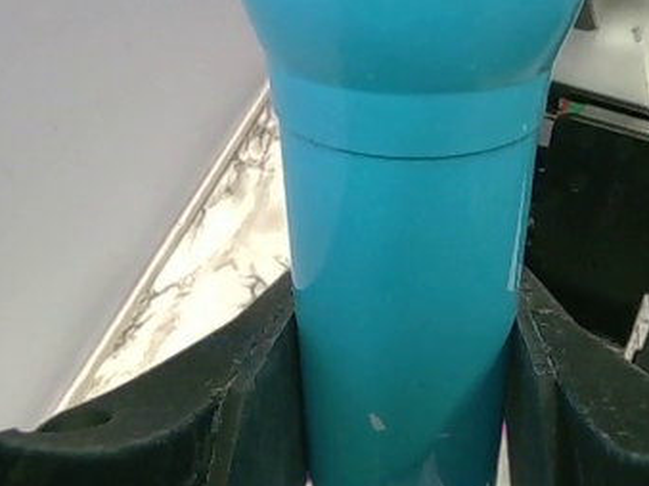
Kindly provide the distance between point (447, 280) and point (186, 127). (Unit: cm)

60 cm

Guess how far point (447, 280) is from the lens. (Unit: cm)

10 cm

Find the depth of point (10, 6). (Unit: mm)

438 mm

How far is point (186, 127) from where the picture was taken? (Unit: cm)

67 cm

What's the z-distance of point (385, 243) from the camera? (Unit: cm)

9 cm

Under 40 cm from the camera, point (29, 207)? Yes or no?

no

